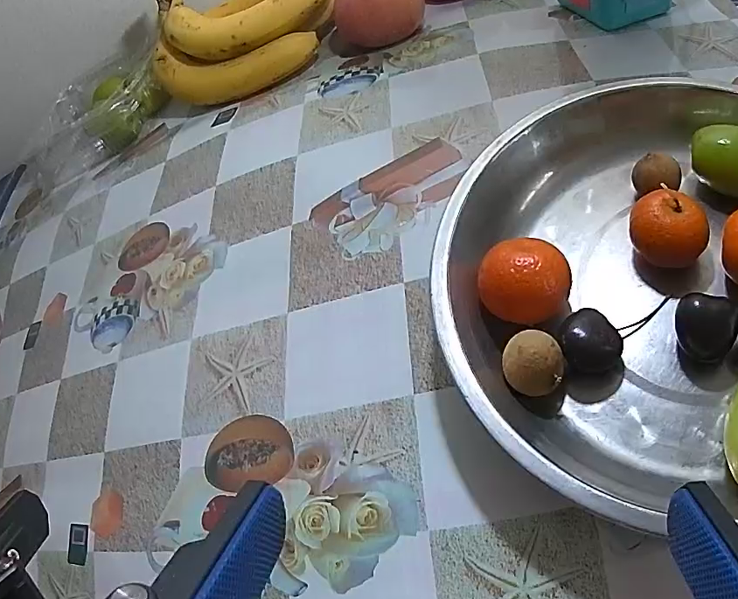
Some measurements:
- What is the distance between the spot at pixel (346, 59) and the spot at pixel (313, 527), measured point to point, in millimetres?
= 360
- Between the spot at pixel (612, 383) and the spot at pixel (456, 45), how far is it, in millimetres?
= 289
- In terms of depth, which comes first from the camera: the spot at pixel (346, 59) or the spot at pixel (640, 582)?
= spot at pixel (640, 582)
